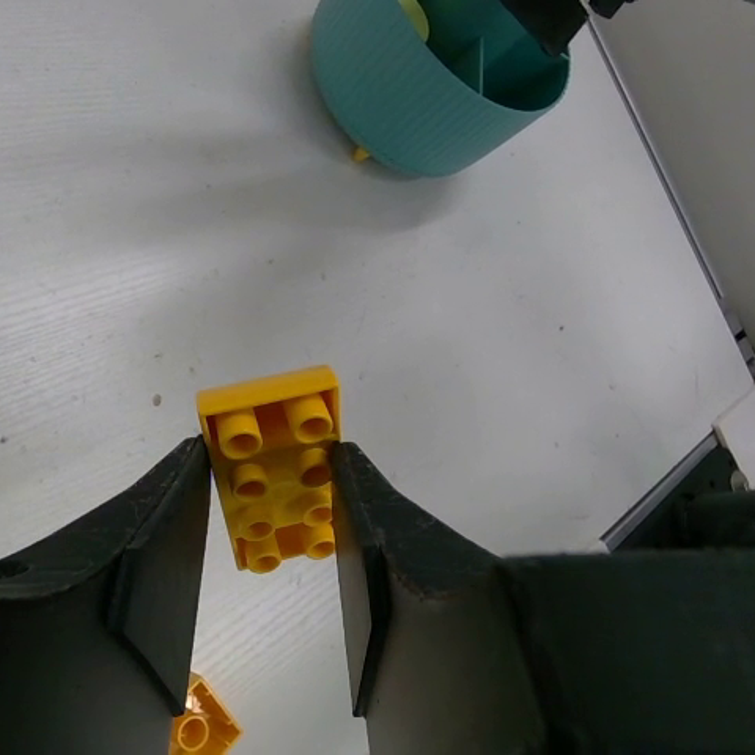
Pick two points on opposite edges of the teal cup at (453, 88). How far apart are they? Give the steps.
Real size ≈ 15.2 cm
Endpoints: (320, 88), (563, 88)
Size in pixels = 563 − 320 = 243 px
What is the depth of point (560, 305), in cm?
47.8
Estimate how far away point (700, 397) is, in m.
0.549
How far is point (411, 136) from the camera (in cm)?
36.2
